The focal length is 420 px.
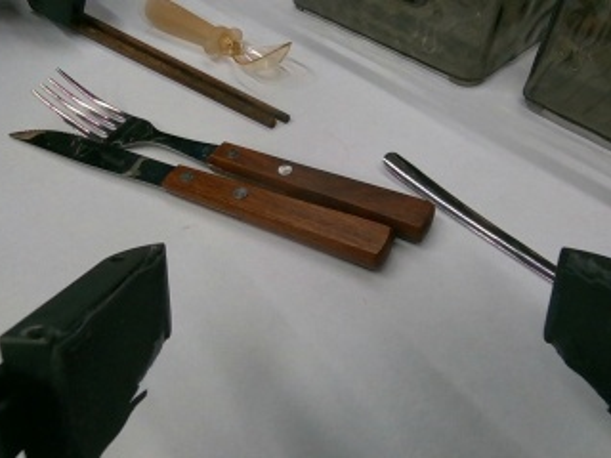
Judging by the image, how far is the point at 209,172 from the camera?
0.17 metres

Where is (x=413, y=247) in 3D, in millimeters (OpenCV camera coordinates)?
(40, 7, 154)

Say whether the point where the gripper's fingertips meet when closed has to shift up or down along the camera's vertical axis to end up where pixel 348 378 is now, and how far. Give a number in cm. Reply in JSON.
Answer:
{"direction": "down", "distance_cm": 3.9}

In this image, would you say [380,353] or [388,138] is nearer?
[380,353]

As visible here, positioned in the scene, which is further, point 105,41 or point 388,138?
point 105,41

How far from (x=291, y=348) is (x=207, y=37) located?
0.657ft

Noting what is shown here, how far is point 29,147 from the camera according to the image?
21.2 centimetres

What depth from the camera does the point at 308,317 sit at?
0.14 meters

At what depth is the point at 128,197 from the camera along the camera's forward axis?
183 mm

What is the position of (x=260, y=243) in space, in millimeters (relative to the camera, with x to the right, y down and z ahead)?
(-17, 6, 161)

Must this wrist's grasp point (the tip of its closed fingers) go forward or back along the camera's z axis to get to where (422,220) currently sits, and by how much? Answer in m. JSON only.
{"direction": "forward", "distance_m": 0.035}

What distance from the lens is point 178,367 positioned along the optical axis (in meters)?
0.13

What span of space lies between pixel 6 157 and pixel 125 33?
0.383 feet

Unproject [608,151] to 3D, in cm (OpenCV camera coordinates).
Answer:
(13.0, -3.3, 17.4)

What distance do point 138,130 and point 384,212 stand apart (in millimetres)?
132

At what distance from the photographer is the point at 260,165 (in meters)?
0.17

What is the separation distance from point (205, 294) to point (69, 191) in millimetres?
91

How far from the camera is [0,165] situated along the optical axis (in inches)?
8.11

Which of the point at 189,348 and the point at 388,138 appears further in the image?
the point at 388,138

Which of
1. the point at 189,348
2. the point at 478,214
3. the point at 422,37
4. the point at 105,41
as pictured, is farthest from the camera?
the point at 105,41

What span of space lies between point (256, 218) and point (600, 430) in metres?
0.12

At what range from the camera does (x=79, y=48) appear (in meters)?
0.28

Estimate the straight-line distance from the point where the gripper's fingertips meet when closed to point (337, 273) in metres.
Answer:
0.04

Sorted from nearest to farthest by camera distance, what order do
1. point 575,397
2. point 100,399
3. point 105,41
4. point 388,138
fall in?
point 100,399 → point 575,397 → point 388,138 → point 105,41

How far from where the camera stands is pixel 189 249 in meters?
0.16

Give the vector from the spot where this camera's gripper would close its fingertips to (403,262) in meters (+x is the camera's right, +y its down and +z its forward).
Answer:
(0.024, 0.006, 0.038)
